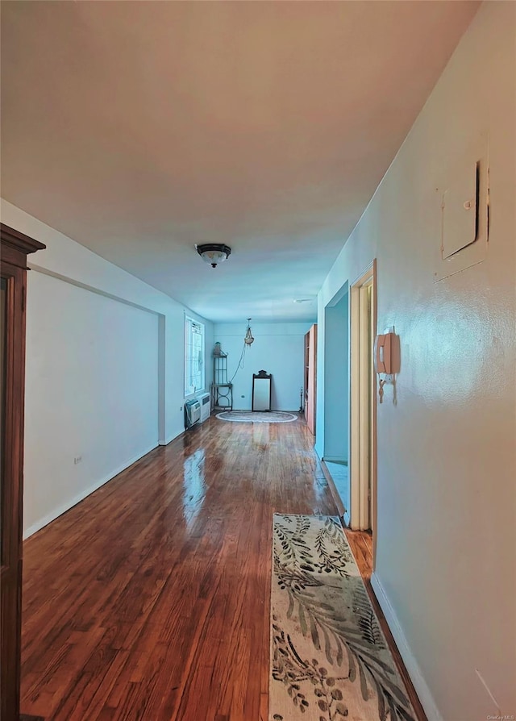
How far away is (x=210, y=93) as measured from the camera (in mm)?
1295

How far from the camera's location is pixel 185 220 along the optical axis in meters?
2.51

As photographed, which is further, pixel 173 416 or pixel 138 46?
pixel 173 416

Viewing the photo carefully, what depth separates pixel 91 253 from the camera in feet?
10.8

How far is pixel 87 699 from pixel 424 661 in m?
1.37

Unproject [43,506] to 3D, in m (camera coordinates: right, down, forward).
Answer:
(-1.81, 1.23, 2.86)

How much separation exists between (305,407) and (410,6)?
305 inches

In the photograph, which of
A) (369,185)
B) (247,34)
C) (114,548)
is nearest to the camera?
(247,34)

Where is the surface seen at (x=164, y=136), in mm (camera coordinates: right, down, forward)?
(-424, -1018, 1544)

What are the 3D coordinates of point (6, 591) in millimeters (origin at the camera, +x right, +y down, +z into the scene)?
(-887, 816, 1198)

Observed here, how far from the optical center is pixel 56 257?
9.14ft

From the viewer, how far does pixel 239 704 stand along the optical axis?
54.0 inches

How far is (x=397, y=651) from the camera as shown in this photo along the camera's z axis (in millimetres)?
1602

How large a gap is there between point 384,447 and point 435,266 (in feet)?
3.48

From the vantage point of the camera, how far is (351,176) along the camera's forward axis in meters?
1.89

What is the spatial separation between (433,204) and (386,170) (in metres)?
0.68

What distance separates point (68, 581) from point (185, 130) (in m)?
2.65

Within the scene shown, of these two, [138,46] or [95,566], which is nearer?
[138,46]

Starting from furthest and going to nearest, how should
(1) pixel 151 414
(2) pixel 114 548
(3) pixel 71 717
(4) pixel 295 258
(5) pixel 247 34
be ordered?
(1) pixel 151 414, (4) pixel 295 258, (2) pixel 114 548, (3) pixel 71 717, (5) pixel 247 34

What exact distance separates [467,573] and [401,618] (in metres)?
0.83

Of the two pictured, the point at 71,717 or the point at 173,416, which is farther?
the point at 173,416

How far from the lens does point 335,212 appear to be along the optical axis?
2.37m

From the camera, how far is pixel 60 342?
3.04 metres
